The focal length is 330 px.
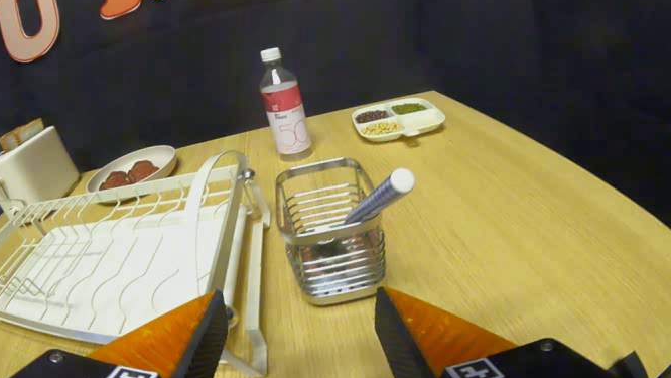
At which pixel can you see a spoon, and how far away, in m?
[380,198], 0.153 m

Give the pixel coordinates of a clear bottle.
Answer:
(284, 106)

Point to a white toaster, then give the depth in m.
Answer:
(28, 168), 0.411 m

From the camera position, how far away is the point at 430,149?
17.77 inches

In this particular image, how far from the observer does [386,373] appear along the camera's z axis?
182 millimetres

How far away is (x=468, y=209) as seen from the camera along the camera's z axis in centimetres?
32.0

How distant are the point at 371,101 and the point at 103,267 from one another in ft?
2.151

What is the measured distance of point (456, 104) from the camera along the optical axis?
0.606 metres

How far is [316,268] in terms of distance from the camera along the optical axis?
0.217 meters

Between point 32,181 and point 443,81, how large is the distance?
93.1 cm

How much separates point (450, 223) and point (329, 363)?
0.185 m

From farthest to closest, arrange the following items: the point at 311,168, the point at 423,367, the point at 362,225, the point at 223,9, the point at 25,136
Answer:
the point at 223,9, the point at 25,136, the point at 311,168, the point at 362,225, the point at 423,367

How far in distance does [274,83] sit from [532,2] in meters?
0.751

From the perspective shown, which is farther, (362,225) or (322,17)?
(322,17)

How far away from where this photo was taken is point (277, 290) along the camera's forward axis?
0.265 metres

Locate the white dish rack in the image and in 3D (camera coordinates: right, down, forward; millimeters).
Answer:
[113,259], at (-255, 102, 315)

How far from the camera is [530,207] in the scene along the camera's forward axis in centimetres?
30.1

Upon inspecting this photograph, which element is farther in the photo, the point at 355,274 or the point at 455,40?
the point at 455,40

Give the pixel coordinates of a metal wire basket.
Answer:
(316, 201)

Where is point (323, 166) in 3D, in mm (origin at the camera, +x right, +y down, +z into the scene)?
(-9, -20, 264)

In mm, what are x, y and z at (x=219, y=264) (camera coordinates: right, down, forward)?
(-70, 55, 190)

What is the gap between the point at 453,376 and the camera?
71 mm
